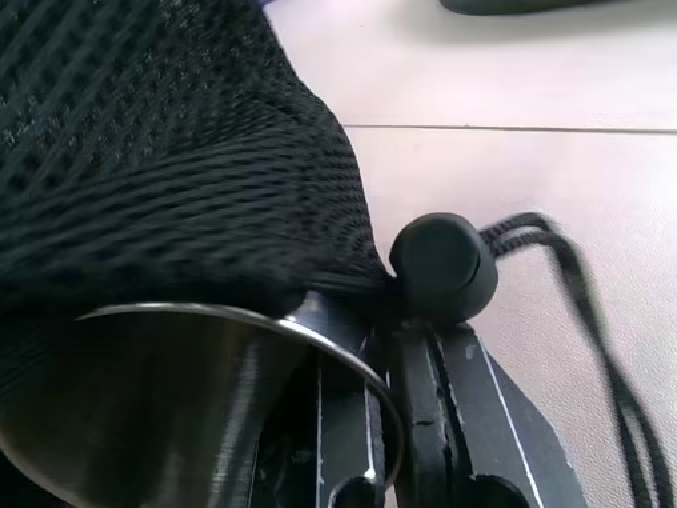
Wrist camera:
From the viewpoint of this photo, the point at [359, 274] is 0.075 metres away.
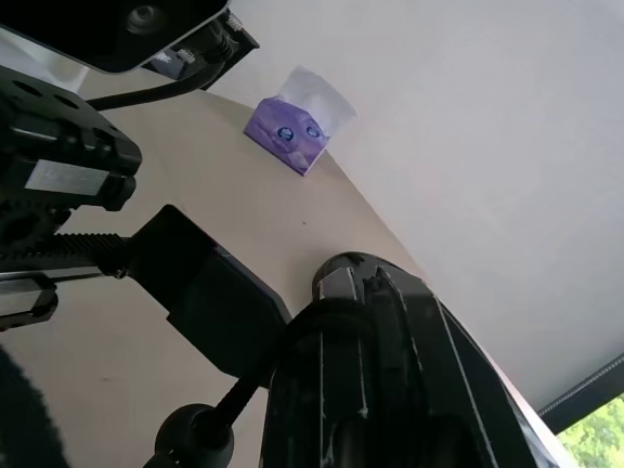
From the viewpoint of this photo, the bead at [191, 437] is 0.096 metres away.
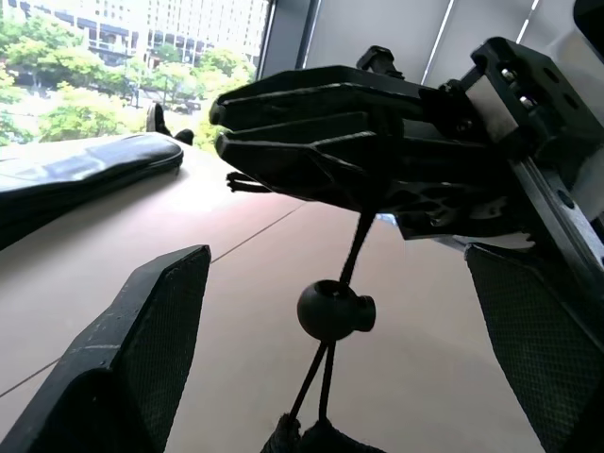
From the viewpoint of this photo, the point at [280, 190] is 0.098 metres away.
